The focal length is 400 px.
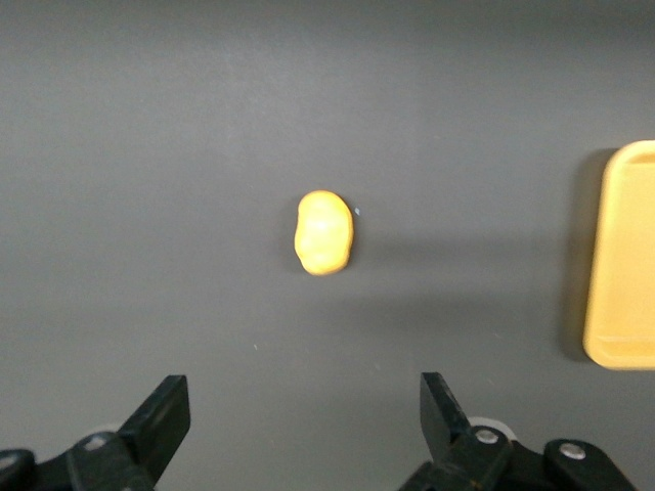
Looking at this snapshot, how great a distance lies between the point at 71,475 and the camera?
9.5 centimetres

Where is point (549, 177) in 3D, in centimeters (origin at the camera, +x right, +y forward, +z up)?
(24.8, 44.8, 8.2)

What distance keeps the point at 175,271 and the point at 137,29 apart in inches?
10.93

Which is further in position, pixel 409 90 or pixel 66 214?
pixel 66 214

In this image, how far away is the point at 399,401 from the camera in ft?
1.701

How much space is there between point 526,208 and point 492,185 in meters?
0.048

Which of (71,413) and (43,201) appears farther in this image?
(71,413)

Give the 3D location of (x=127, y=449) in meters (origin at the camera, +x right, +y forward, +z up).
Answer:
(-0.055, 0.106, -0.054)

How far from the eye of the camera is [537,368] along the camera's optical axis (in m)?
0.500

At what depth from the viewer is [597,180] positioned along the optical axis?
17.59 inches

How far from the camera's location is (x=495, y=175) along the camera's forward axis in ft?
1.478

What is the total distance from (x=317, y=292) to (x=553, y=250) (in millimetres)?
285

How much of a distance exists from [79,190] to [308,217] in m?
0.285

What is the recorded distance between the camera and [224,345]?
1.679 feet

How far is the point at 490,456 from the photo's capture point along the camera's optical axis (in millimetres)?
97

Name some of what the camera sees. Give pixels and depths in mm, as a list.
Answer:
- potato (324, 234): 432 mm

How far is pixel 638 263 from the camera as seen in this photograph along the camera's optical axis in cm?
46.1

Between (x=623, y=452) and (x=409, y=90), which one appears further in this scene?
(x=623, y=452)
